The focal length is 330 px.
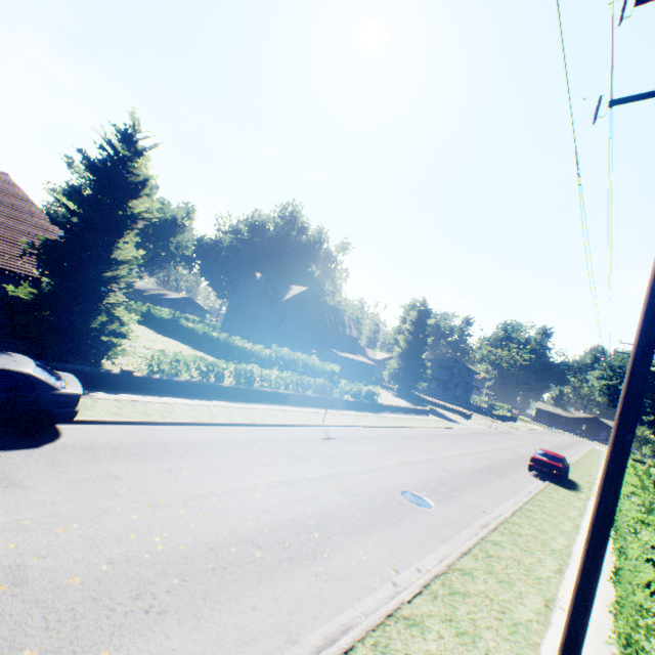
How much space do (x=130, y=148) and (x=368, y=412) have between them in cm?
2171

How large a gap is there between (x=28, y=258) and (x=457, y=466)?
74.4 feet

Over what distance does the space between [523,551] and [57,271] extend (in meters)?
17.6

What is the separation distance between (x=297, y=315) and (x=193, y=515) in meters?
39.8

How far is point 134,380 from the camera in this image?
13625mm

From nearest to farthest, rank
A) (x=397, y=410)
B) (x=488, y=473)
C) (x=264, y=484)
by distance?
(x=264, y=484)
(x=488, y=473)
(x=397, y=410)

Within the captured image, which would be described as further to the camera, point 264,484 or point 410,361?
point 410,361

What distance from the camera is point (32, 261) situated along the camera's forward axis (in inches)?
554

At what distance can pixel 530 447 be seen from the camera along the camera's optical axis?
34.5m

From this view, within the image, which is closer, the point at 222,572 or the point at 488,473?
the point at 222,572

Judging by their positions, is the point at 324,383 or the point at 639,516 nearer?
the point at 639,516

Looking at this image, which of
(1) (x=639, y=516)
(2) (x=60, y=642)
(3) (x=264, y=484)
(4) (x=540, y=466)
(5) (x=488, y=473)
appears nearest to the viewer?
(2) (x=60, y=642)

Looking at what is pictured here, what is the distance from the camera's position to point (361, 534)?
805cm

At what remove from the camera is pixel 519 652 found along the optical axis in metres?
5.62

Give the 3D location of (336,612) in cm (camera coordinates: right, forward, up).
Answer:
(14, 546, -475)

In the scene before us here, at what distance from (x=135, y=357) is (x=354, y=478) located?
1647cm

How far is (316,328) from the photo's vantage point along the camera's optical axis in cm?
4950

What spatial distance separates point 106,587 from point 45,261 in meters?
12.2

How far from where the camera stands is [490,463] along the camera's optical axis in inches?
822

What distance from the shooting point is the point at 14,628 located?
382cm

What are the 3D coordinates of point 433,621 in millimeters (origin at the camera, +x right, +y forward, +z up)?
(1855, 5734, -5152)

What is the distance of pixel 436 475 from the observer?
14.8 metres

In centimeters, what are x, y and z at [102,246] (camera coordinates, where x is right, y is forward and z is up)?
(-902, 1316, 327)
